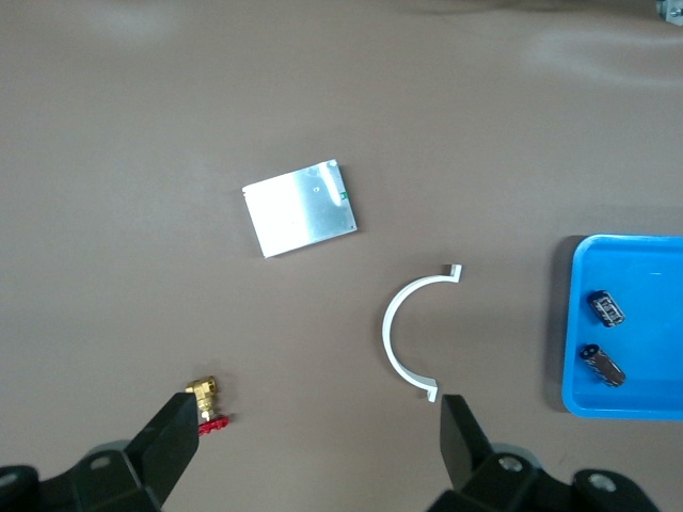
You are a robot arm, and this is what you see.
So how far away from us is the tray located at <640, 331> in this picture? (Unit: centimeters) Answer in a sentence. From the viewpoint of this photo, the tray located at <640, 331> is 60.9 cm away.
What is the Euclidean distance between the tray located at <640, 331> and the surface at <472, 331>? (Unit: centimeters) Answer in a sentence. The 3D distance between the tray located at <640, 331> and the surface at <472, 331> comes to 25.3 cm.
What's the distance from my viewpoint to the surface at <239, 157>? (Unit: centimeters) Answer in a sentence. From the lens, the surface at <239, 157> is about 58.4 cm away.
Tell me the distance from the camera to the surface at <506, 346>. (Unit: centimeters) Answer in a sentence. From where the picture was taken, the surface at <506, 346> is about 60.9 cm away.
